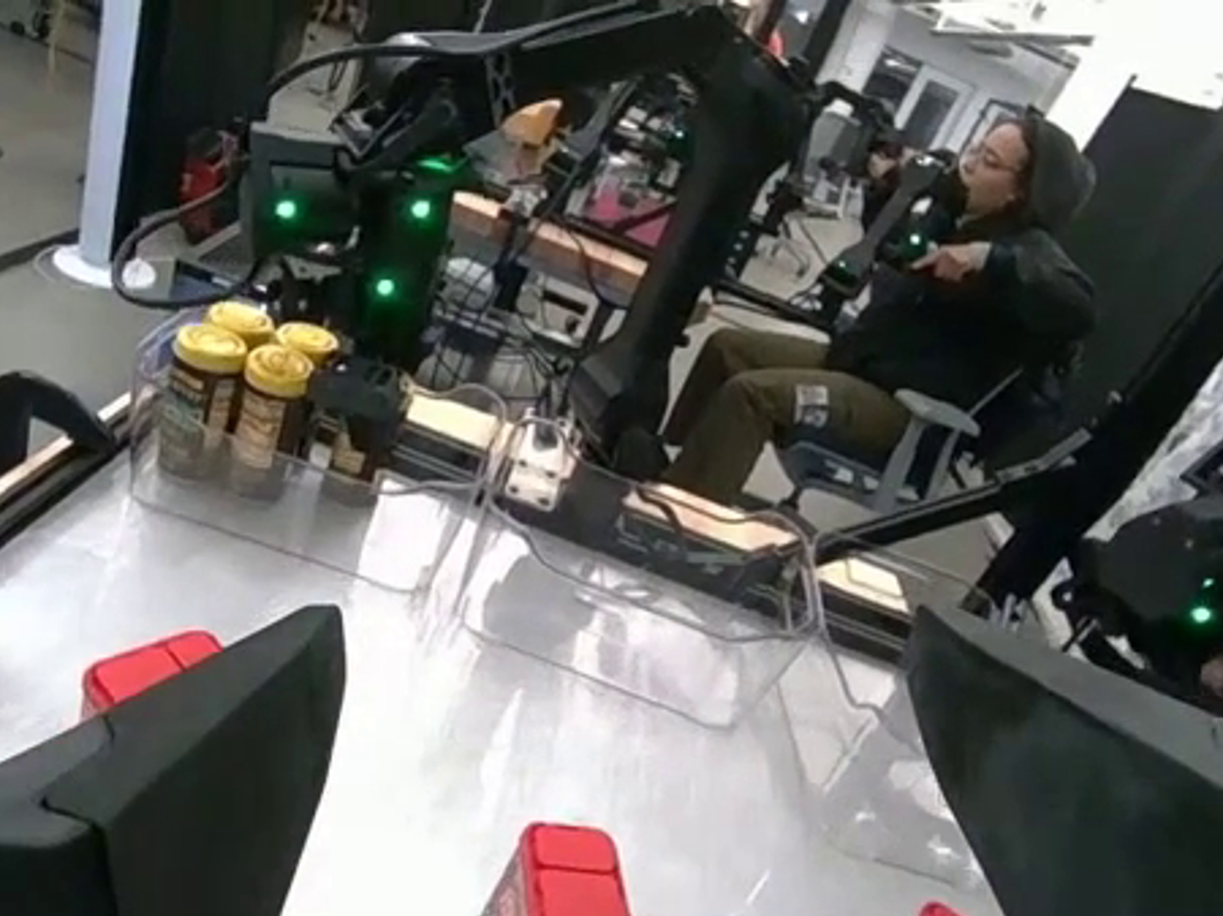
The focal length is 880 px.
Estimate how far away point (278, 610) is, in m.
0.59
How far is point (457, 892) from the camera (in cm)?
46.2
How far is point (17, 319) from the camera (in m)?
2.42
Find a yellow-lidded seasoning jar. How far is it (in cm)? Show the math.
Pixel: (202, 395)
Opposite edges: (187, 477), (213, 327)
Apparent size = √((213 − 187)² + (477 − 327)²) = 152 px
True size ≈ 11.2 cm
Depth = focal length × true size ÷ apparent size = 880 × 11.2 ÷ 152 = 64.8 cm
